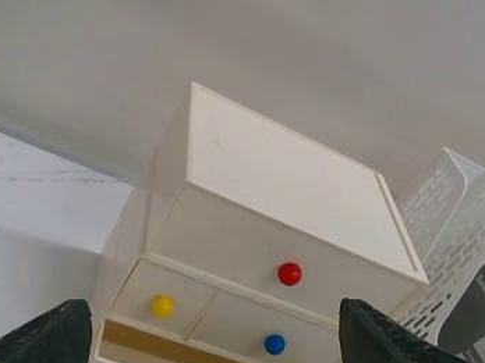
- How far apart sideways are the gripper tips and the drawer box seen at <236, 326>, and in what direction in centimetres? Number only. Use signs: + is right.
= +1.0
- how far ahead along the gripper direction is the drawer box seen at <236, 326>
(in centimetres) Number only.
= 17.1
